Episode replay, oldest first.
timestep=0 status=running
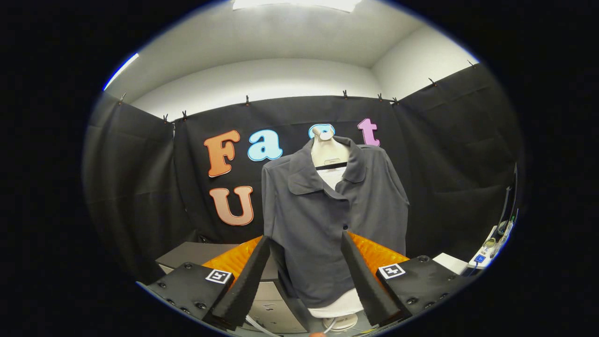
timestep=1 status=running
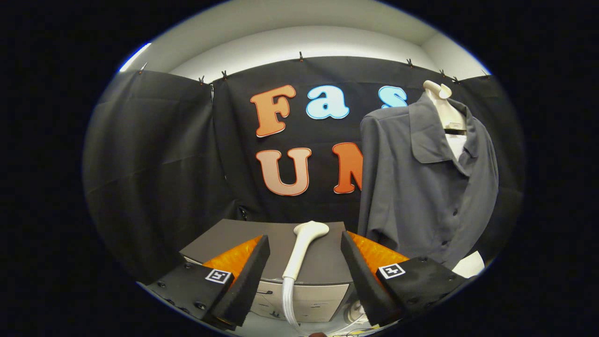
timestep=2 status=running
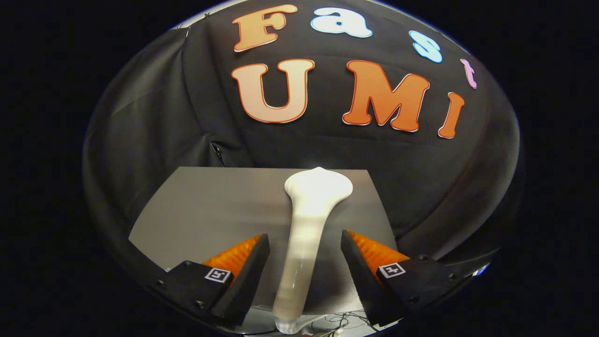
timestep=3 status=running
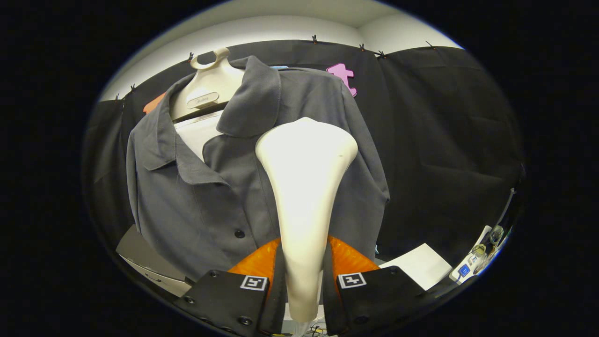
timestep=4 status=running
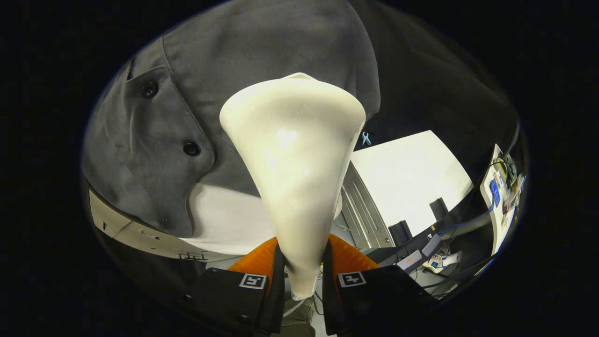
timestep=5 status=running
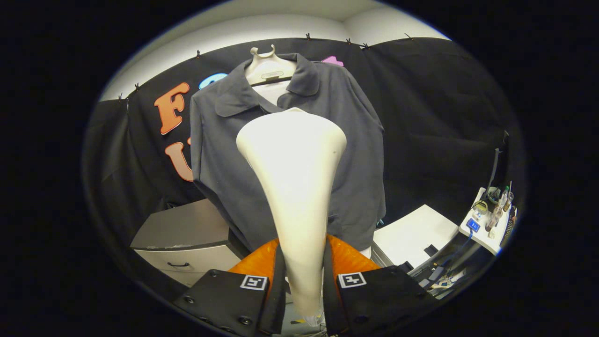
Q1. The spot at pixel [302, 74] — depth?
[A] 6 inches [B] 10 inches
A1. B

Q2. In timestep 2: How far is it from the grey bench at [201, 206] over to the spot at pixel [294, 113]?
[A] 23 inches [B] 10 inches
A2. A

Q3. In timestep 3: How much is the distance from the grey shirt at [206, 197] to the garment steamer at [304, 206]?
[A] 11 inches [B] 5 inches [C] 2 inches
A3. B

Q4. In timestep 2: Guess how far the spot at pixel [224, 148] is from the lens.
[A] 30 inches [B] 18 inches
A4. A

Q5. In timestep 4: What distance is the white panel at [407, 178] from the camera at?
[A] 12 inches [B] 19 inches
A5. B

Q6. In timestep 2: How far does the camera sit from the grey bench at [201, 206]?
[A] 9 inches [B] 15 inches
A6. A

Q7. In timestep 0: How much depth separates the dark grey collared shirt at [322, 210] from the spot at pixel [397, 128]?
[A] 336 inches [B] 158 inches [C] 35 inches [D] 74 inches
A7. C

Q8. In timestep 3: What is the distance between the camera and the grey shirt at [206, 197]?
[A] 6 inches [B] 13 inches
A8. A

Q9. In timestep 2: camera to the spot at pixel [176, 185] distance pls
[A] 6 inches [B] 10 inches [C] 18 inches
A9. B

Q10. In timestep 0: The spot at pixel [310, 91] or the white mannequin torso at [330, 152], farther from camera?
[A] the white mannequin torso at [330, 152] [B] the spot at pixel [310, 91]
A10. B

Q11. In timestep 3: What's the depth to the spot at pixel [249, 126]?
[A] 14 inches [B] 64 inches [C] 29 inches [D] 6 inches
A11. D

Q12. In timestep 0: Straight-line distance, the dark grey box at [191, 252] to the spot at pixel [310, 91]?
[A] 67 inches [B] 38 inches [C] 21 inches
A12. A

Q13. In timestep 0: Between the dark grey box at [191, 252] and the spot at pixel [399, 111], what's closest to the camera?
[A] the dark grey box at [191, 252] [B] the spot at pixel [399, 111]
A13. A

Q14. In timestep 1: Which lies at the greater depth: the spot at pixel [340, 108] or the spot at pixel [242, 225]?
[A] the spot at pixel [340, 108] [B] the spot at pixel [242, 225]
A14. A

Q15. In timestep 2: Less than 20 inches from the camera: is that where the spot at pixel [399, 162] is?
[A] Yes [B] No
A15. B

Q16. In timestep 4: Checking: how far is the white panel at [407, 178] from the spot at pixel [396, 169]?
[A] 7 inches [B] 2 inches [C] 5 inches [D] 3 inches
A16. B

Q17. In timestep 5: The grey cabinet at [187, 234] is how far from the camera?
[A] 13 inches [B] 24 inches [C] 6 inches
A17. A

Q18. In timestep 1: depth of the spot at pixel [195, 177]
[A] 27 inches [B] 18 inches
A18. A

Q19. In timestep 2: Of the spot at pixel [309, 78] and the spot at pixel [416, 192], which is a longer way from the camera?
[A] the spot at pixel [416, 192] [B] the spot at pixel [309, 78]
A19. A

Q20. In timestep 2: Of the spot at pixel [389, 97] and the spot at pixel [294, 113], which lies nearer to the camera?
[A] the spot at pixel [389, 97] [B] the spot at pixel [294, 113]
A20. A

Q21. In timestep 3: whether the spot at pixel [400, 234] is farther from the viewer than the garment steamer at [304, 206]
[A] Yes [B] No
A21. A

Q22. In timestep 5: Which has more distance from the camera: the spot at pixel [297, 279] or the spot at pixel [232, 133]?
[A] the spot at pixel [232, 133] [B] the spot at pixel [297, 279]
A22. A

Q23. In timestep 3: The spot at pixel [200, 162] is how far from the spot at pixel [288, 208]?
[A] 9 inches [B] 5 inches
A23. B

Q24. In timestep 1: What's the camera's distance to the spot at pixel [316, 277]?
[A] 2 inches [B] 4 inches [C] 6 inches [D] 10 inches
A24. D

